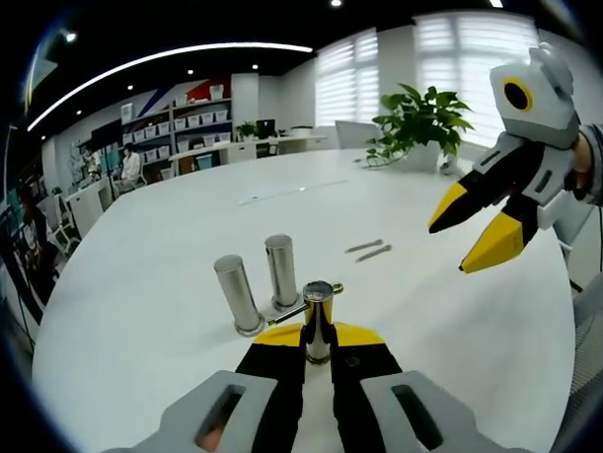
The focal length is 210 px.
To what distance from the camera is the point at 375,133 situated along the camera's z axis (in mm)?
1344

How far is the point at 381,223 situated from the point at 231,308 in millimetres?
252

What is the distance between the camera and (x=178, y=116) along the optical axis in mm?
3826

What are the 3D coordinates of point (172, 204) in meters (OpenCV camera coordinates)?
(-0.326, -0.056, 0.454)

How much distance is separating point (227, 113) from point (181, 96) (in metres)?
1.352

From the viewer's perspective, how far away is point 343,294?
18.2 cm

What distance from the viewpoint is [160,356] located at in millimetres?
116

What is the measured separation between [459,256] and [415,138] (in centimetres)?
59.4

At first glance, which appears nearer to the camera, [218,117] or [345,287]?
[345,287]

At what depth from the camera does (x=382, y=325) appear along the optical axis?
146 mm

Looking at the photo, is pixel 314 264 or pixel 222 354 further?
pixel 314 264

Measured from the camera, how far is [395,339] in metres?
0.132

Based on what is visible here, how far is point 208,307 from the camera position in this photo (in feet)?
0.563

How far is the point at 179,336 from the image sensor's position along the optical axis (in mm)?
139

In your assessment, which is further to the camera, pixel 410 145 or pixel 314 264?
pixel 410 145

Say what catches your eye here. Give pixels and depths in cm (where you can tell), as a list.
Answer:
- cotter pin (283, 313)
- upright metal pin (320, 315): 9.2 cm

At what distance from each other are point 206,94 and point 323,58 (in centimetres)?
291.2

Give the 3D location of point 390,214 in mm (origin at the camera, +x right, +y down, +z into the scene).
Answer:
(152, -21, 337)
